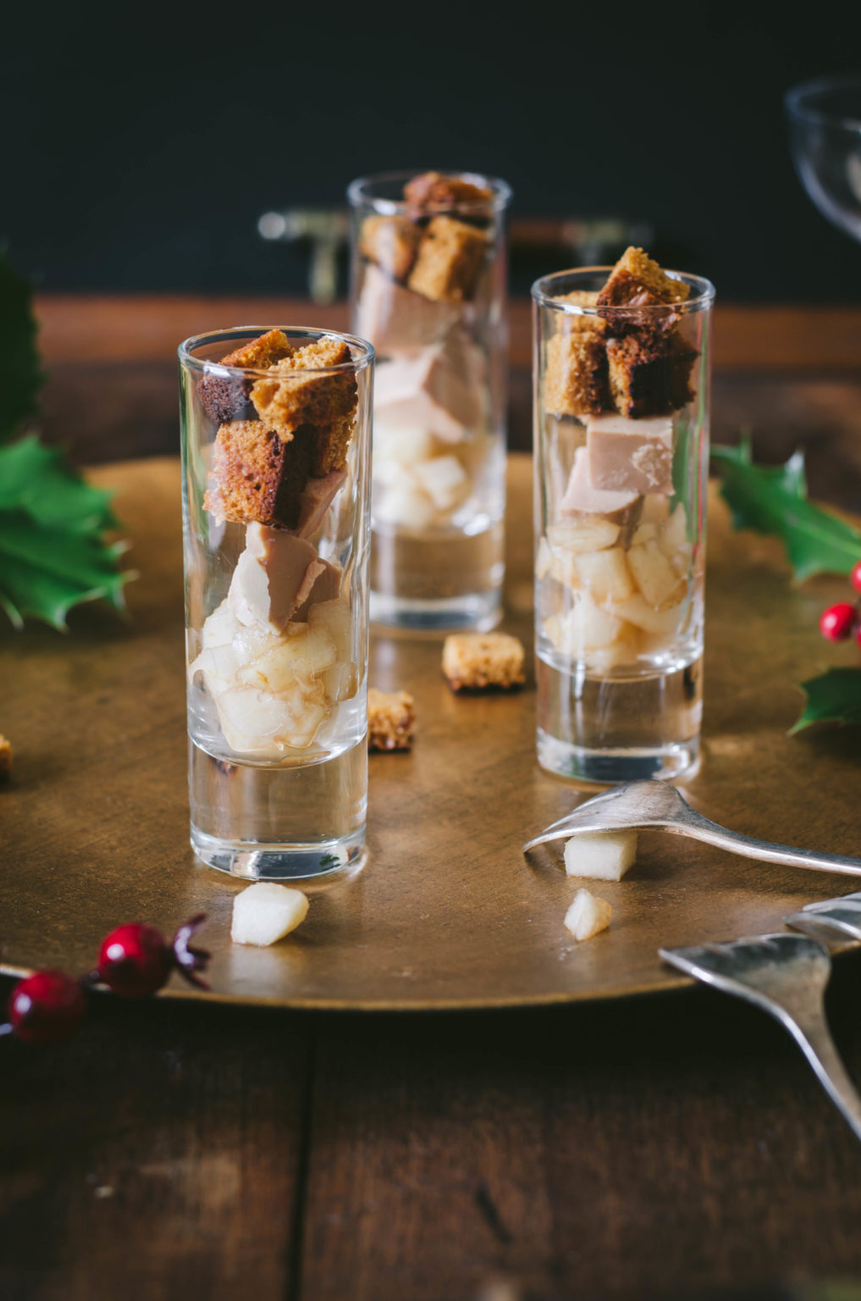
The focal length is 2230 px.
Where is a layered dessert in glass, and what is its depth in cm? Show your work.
Position in the image: (620, 518)
Endpoints: (620, 779), (631, 249)
Span in the image = √((631 − 620)² + (779 − 249)²) = 530 px
Real span ≈ 10.8 cm
Depth = focal length × real span / span in the image = 2230 × 10.8 / 530 = 45.4 cm
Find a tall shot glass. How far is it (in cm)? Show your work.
Position in the image: (277, 596)
Endpoints: (273, 330), (277, 877)
Span in the image = √((277 − 273)² + (877 − 330)²) = 547 px
Real span ≈ 10.2 cm
Depth = focal length × real span / span in the image = 2230 × 10.2 / 547 = 41.6 cm
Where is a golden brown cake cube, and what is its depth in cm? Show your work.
Position in the image: (311, 401)
Endpoints: (300, 349), (328, 473)
Span in the image = √((328 − 300)² + (473 − 349)²) = 127 px
Real span ≈ 2.3 cm
Depth = focal length × real span / span in the image = 2230 × 2.3 / 127 = 40.4 cm
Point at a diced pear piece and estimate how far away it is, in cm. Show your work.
Position in the image: (267, 914)
Endpoints: (230, 929), (306, 897)
Span in the image = √((306 − 230)² + (929 − 897)²) = 82 px
Real span ≈ 1.5 cm
Depth = focal length × real span / span in the image = 2230 × 1.5 / 82 = 40.8 cm
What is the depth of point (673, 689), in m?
0.47
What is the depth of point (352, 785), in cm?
43.3
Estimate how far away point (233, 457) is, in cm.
40.2
